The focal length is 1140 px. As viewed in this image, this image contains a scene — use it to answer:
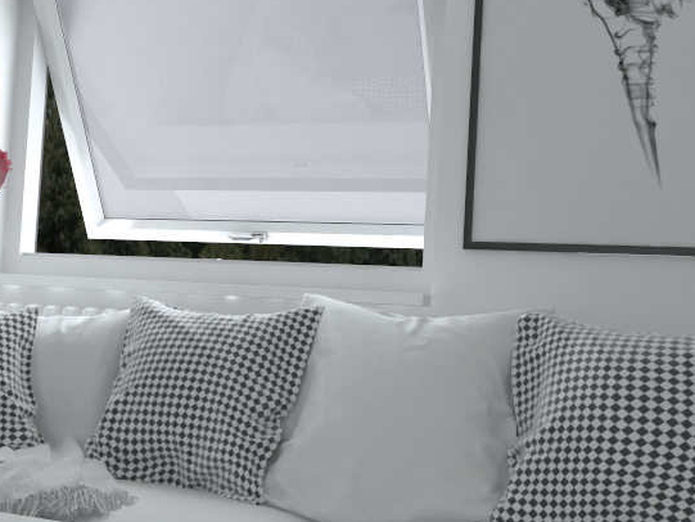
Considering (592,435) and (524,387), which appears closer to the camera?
(592,435)

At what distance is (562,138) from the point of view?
9.21ft

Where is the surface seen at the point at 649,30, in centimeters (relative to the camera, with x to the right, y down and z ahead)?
(70, -54, 276)

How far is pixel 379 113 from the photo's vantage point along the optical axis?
3340 millimetres

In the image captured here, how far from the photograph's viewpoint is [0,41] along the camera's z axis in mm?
3458

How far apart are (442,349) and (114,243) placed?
613 centimetres

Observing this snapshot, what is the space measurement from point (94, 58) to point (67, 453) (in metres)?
1.49

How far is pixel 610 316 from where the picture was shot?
9.02 feet

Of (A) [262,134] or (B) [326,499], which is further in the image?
(A) [262,134]

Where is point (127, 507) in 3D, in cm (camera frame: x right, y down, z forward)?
(-42, 47, 216)

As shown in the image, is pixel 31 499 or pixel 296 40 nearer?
pixel 31 499

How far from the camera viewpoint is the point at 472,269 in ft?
9.41

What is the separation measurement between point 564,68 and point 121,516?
1509 mm

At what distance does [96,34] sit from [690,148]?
1823 millimetres

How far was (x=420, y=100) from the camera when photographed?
129 inches

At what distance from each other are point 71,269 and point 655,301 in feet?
5.57

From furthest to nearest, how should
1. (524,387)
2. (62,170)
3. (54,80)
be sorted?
(62,170) > (54,80) > (524,387)

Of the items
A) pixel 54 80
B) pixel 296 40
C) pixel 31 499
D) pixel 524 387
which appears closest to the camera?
pixel 31 499

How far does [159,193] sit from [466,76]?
125cm

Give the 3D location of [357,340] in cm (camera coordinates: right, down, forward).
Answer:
(2, 17, 249)

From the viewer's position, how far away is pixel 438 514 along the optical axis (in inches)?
87.9

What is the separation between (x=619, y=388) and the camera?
86.7 inches

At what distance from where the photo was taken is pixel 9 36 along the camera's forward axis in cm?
350
